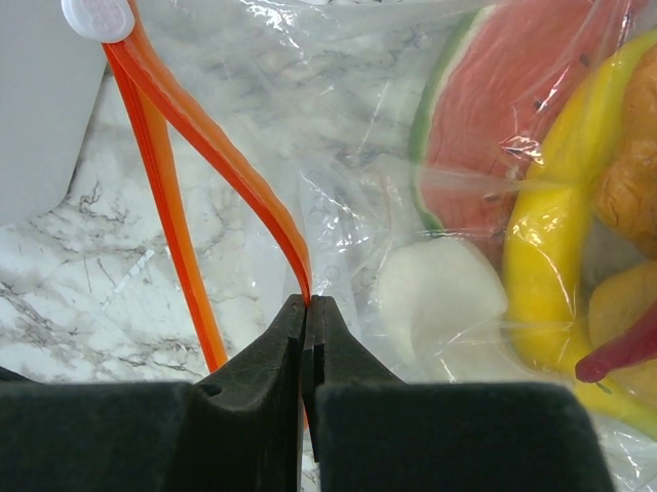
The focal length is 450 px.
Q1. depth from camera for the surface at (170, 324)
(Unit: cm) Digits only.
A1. 33.8

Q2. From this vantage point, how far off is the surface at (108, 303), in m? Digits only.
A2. 0.361

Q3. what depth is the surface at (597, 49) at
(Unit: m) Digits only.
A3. 0.165

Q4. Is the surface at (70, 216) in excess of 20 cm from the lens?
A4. yes

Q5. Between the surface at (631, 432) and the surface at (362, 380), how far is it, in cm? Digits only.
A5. 17.3

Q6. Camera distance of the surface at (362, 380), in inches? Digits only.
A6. 3.0

